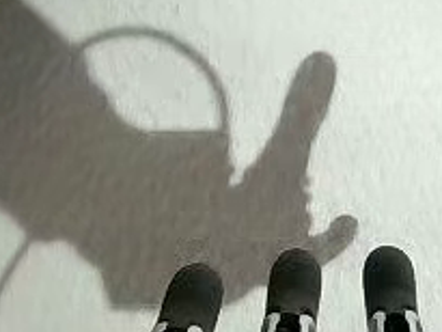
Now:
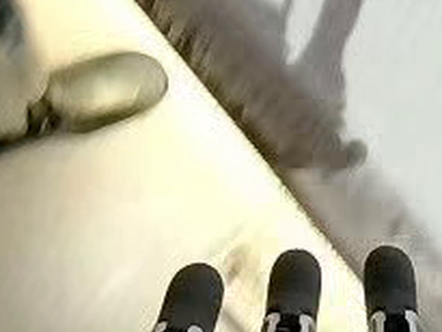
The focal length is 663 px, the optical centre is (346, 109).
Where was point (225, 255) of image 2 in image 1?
out of view
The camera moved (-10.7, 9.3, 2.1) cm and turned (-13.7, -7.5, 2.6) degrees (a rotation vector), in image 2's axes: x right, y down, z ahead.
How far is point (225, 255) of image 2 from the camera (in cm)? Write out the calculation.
In image 1: out of view, so can't triangulate
Estimated depth ≈ 59.6 cm
